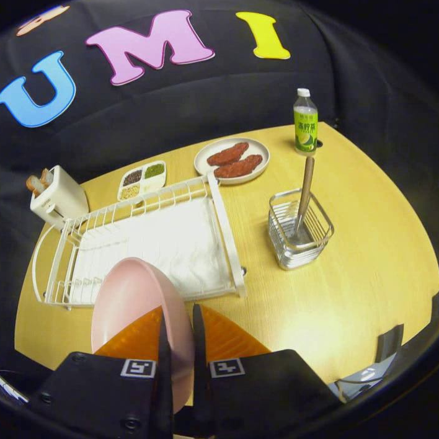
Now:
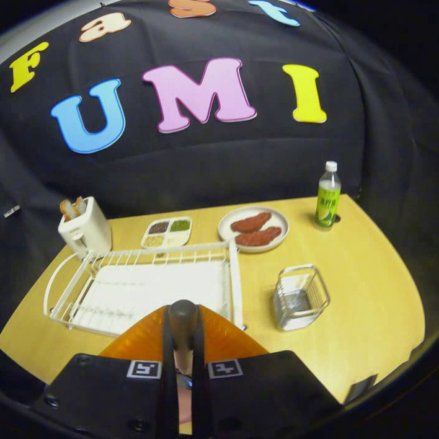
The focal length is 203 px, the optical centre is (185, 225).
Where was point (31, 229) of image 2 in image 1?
[9, 218]
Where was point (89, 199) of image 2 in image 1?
[55, 169]
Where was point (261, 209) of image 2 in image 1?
[237, 139]
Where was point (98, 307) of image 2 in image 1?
[89, 277]
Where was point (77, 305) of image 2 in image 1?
[68, 282]
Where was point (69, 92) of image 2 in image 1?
[12, 77]
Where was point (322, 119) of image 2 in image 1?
[286, 56]
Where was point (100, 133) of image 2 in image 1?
[51, 102]
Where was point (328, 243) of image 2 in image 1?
[315, 167]
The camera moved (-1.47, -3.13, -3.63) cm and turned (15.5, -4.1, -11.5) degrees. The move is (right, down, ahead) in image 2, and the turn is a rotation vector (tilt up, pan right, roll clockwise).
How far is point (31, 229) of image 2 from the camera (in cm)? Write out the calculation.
Match in image 1: (9, 218)
Lens distortion: too large to triangulate
Depth ≈ 88.9 cm
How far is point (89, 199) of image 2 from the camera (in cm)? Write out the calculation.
Match in image 1: (55, 169)
Lens distortion: too large to triangulate
Depth ≈ 66.6 cm
